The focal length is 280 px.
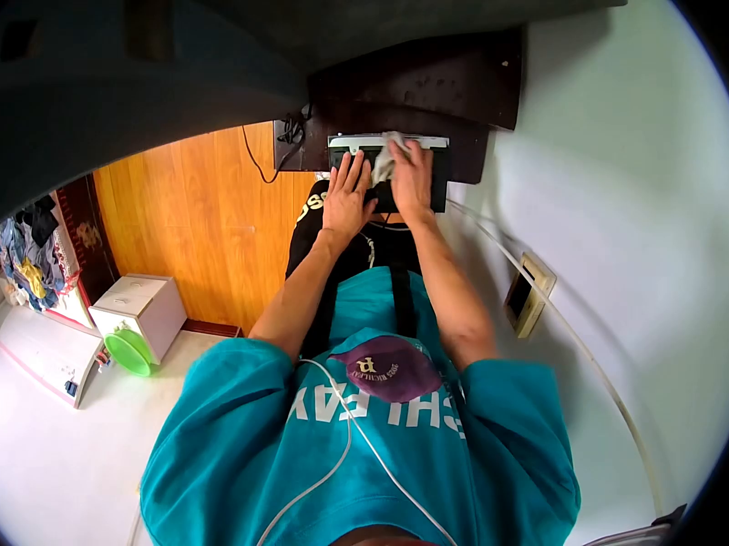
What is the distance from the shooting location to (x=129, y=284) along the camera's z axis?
1.243 metres

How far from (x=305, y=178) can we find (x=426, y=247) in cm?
94.0

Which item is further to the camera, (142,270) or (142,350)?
(142,270)

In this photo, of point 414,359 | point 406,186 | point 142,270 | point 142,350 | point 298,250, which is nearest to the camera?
point 414,359

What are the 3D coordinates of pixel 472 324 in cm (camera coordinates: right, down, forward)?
(14.2, 6.7, 34.1)

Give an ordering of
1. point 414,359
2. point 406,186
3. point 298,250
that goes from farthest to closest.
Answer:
1. point 298,250
2. point 406,186
3. point 414,359

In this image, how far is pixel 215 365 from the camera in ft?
0.939

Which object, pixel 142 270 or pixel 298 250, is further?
pixel 142 270

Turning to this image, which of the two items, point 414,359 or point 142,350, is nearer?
point 414,359

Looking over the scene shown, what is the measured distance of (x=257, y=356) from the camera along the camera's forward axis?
311mm

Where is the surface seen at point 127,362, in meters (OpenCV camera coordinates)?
(-1.408, 0.563, 1.162)

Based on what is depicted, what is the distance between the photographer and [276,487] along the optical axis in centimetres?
16.8

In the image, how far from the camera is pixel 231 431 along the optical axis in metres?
0.209

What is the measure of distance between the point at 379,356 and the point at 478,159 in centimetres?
51.7

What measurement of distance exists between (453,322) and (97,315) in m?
1.731

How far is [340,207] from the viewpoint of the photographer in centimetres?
50.8

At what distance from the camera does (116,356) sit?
1130 mm

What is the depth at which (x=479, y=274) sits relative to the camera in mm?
646

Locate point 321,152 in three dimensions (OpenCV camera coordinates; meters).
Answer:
(-0.088, -0.259, 0.558)

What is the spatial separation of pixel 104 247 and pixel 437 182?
1.853m

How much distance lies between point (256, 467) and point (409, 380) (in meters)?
0.176

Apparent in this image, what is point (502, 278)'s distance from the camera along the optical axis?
0.546m

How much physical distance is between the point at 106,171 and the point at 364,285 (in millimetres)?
1667
